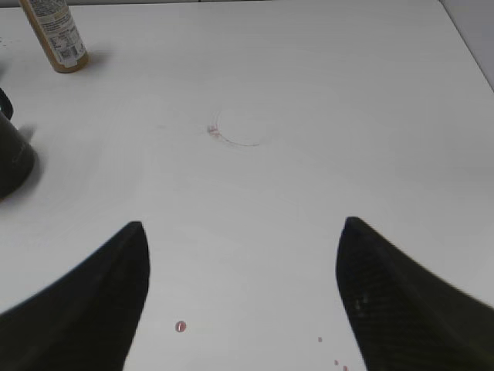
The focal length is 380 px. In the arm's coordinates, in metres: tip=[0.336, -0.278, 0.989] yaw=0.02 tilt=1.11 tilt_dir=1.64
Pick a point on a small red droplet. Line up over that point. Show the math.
Small red droplet: at (181, 326)
Going straight down, the gripper lands: below the image
Gap right in the image ~ -0.070 m
Gap up in the image ~ 0.041 m
Image right, in the arm's axes = (cos(yaw), sin(yaw)) = (cos(0.02), sin(0.02)) = (1.000, 0.020)
Image up, in the arm's axes = (-sin(yaw), cos(yaw)) = (-0.020, 1.000)
Move = gap right * image right + gap up * image up = -0.070 * (1.000, 0.020) + 0.041 * (-0.020, 1.000) = (-0.071, 0.040) m
Goal = tip + move = (0.336, -0.278) + (-0.071, 0.040) = (0.265, -0.238) m
Distance to move = sqrt((-0.071)**2 + 0.040**2) = 0.081 m
Lined up before moving (within 0.02 m)? 0.081 >= 0.02, so no
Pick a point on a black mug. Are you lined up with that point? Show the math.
Black mug: at (16, 151)
Going straight down, the gripper lands: below the image
Gap right in the image ~ -0.242 m
Gap up in the image ~ 0.206 m
Image right, in the arm's axes = (cos(yaw), sin(yaw)) = (cos(0.02), sin(0.02)) = (1.000, 0.020)
Image up, in the arm's axes = (-sin(yaw), cos(yaw)) = (-0.020, 1.000)
Move = gap right * image right + gap up * image up = -0.242 * (1.000, 0.020) + 0.206 * (-0.020, 1.000) = (-0.246, 0.201) m
Goal = tip + move = (0.336, -0.278) + (-0.246, 0.201) = (0.090, -0.077) m
Distance to move = sqrt((-0.246)**2 + 0.201**2) = 0.318 m
Lined up (within 0.02 m)? 0.318 >= 0.02, so no
